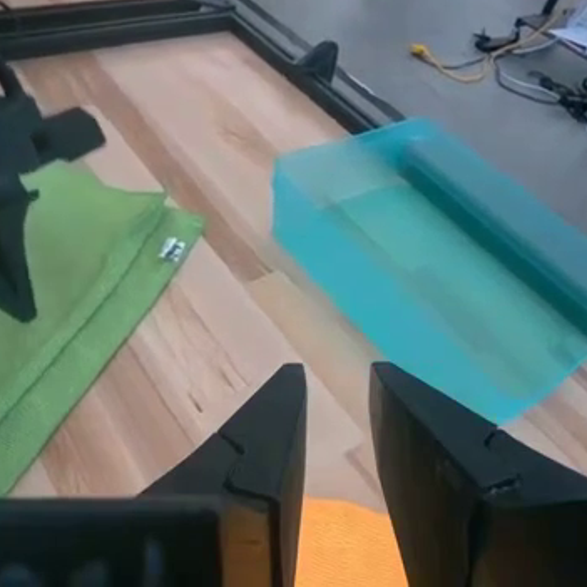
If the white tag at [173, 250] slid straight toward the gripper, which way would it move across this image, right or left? right
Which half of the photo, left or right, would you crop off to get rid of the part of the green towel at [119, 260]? left
